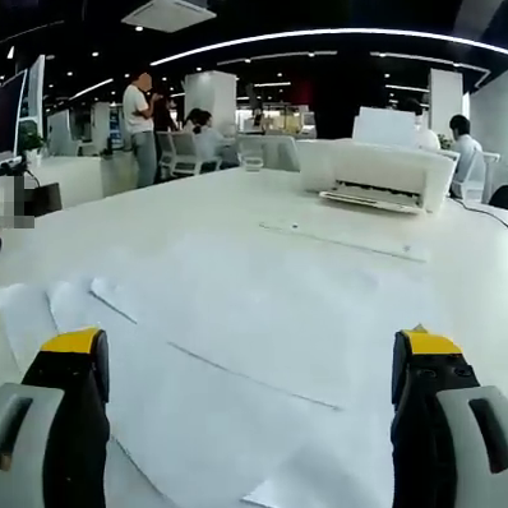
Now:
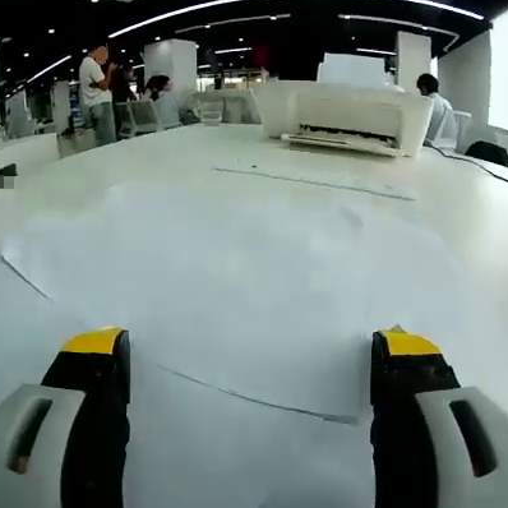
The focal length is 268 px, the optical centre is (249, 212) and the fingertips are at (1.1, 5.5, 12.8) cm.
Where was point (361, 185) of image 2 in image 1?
[384, 246]
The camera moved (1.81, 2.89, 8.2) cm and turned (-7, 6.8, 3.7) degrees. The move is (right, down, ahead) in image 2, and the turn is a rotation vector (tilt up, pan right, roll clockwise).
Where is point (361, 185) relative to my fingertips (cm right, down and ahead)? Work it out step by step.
In image 1: (384, 246)
Lens distortion: too large to triangulate
Depth by eye ≈ 33.0 cm
Right of the camera ≈ 14.7 cm
Down from the camera ≈ -3.5 cm
Offset = (right, down, depth) − fingertips = (14.7, -3.5, 33.0) − (1.1, 5.5, 12.8) = (13.6, -9.0, 20.2) cm
Between the fingers? no
